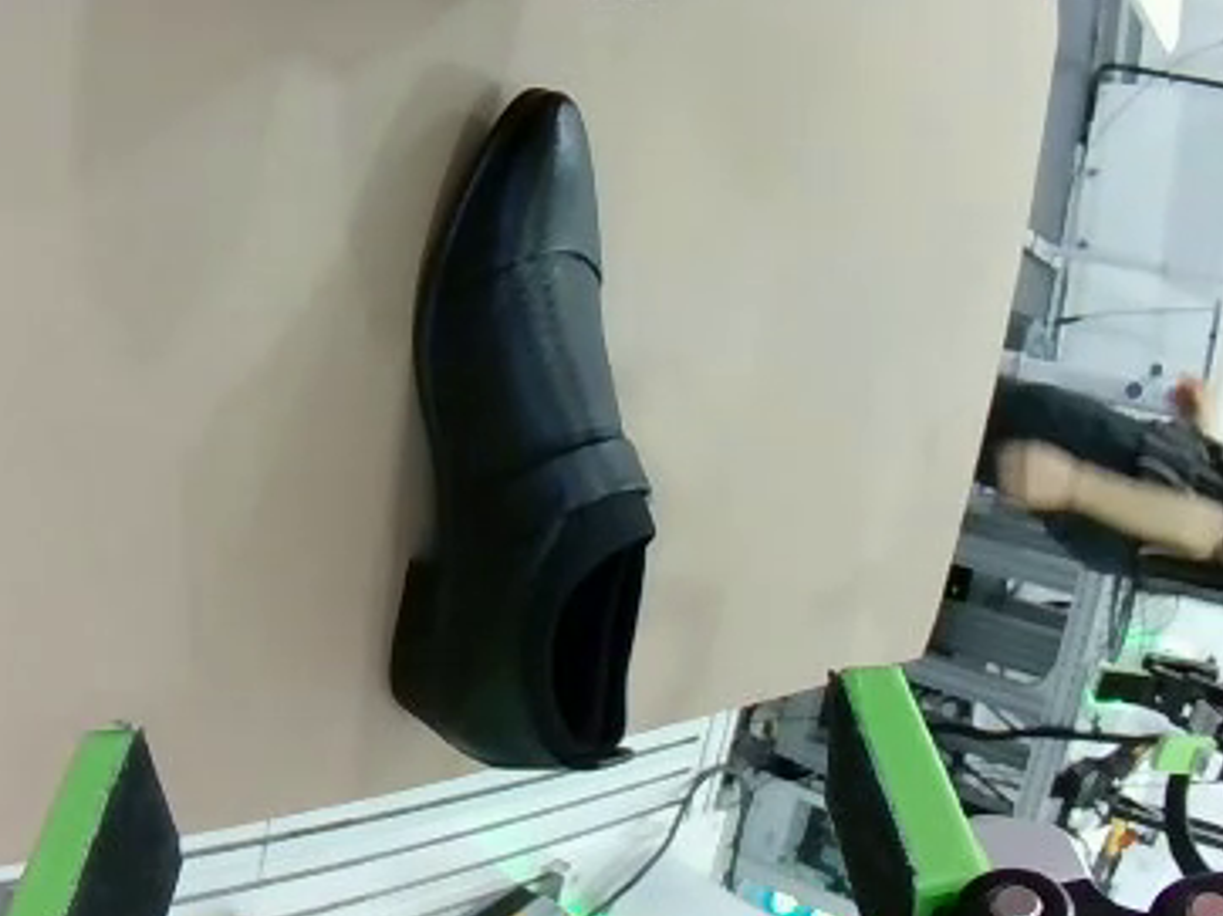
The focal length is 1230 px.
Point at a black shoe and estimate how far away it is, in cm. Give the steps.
Pixel: (521, 603)
Edges: (511, 766), (558, 95)
Apparent span = √((558 − 511)² + (766 − 95)²) = 673 px
Physical span ≈ 26.8 cm
Depth = focal length × physical span ÷ apparent span = 1230 × 26.8 ÷ 673 = 49.0 cm
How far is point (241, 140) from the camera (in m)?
0.408
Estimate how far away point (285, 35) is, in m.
0.410
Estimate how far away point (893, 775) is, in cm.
11.5
